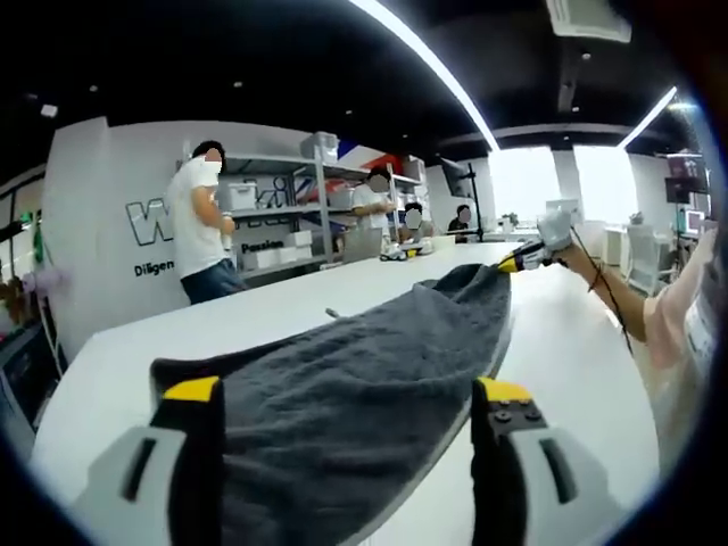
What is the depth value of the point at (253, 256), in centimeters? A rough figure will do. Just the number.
214

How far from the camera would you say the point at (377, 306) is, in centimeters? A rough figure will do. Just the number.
53

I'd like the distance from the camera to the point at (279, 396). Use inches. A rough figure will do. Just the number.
10

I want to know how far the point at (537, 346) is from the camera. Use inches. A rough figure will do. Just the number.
10

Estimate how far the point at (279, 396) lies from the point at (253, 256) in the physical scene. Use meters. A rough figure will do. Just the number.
2.12

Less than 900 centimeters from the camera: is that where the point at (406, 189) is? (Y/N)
Y.

